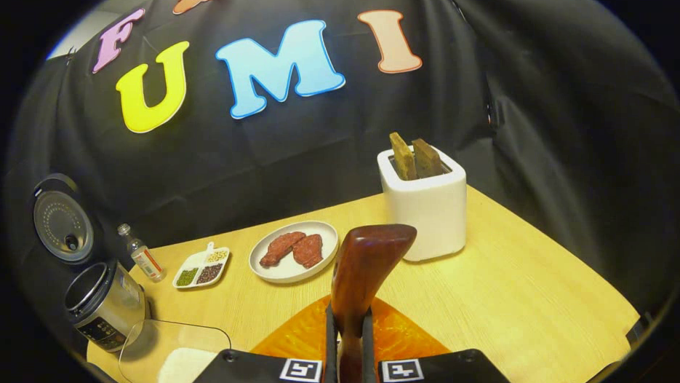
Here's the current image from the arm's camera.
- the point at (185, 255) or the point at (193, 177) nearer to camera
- The point at (185, 255)
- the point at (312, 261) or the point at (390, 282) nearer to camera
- The point at (390, 282)
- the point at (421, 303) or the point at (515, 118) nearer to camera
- The point at (421, 303)
